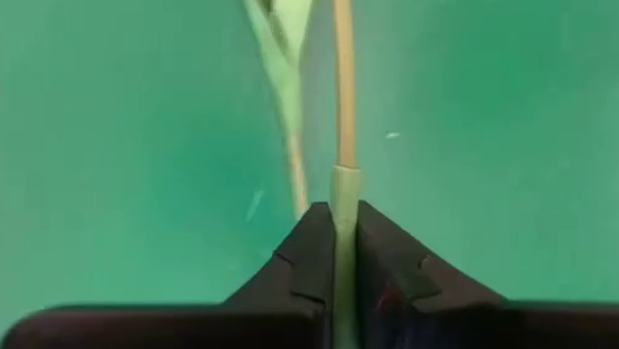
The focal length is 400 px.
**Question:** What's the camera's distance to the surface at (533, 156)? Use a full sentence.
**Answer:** The distance from the camera to the surface at (533, 156) is 231 mm.

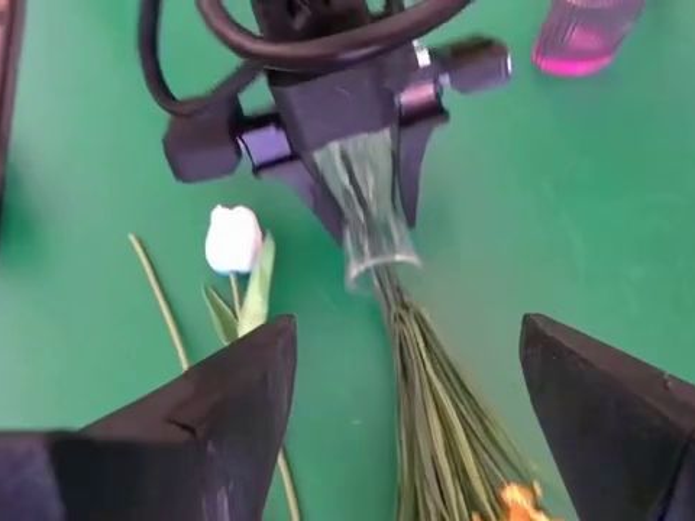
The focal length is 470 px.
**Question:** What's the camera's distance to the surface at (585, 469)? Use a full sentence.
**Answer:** The distance from the camera to the surface at (585, 469) is 81 mm.

